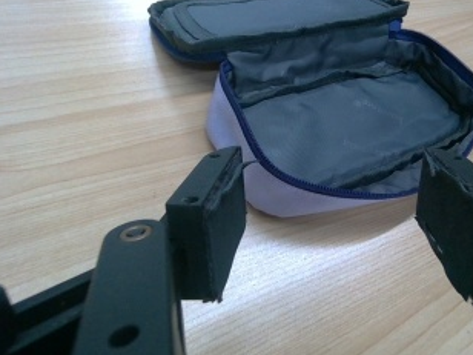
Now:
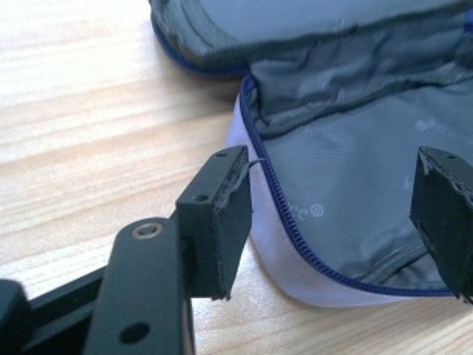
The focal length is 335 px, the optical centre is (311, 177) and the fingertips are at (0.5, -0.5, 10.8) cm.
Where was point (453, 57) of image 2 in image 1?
[384, 58]
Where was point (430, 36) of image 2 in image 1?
[363, 40]
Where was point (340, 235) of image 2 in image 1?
[295, 170]
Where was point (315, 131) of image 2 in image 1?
[277, 104]
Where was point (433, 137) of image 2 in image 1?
[367, 112]
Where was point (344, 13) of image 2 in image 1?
[297, 19]
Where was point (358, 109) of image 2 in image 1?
[310, 91]
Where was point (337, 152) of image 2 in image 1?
[293, 119]
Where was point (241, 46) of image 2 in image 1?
[220, 40]
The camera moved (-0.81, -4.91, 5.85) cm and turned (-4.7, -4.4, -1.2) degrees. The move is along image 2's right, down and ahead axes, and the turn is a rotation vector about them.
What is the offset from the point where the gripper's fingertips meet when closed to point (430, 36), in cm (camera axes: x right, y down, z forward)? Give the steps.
In image 1: (363, 40)
Lens distortion: small
Without the rotation = (363, 40) rotated by (4.7, 4.4, 1.2) degrees = (396, 6)
Parallax in x = 396 − 430 = -34 px
Pixels from centre = 396 − 311 = 85 px
Depth = (focal length × move right − pixels from centre × move ahead) / parallax = (335 × (-0.81) − 85 × 5.85) / (-34) = (-271.35 − 497.25) / (-34) = -768.6 / (-34) = 22.6 cm
Right of the camera = (x − centre x) × depth / focal length = (430 − 311) × 22.6 / 335 = 8.0 cm
Down from the camera = (y − centre y) × depth / focal length = (36 − 177) × 22.6 / 335 = -9.5 cm
Offset = (right, down, depth) − fingertips = (8.0, -9.5, 22.6) − (0.5, -0.5, 10.8) = (7.5, -9.0, 11.8) cm
Between the fingers? no
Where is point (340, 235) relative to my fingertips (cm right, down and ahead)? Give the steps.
In image 1: (295, 170)
Lens distortion: small
Without the rotation = (295, 170) rotated by (4.7, 4.4, 1.2) degrees = (321, 142)
Parallax in y = 142 − 235 = -93 px
Pixels from centre = 142 − 177 = -35 px
Depth = (focal length × move down − pixels from centre × move ahead) / parallax = (335 × (-4.91) − (-35) × 5.85) / (-93) = (-1644.85 − (-204.75)) / (-93) = -1440.1 / (-93) = 15.5 cm
Right of the camera = (x − centre x) × depth / focal length = (340 − 311) × 15.5 / 335 = 1.3 cm
Down from the camera = (y − centre y) × depth / focal length = (235 − 177) × 15.5 / 335 = 2.7 cm
Offset = (right, down, depth) − fingertips = (1.3, 2.7, 15.5) − (0.5, -0.5, 10.8) = (0.8, 3.2, 4.7) cm
Between the fingers? no
